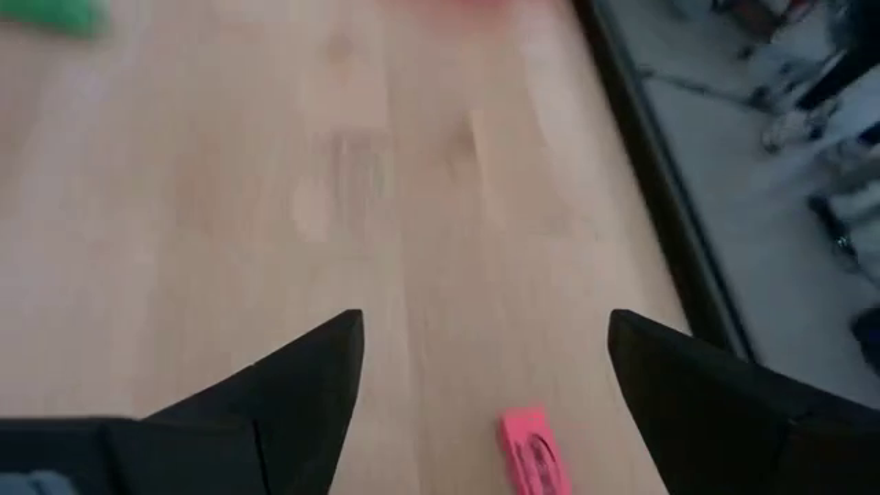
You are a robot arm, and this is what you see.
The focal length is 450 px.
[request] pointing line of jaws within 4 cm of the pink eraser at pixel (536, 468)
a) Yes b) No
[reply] b)
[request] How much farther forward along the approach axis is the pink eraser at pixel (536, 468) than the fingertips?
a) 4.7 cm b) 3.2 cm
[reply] b)
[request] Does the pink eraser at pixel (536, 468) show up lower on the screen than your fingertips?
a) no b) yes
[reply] b)
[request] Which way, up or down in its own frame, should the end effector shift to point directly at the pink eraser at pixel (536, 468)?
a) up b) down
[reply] b)
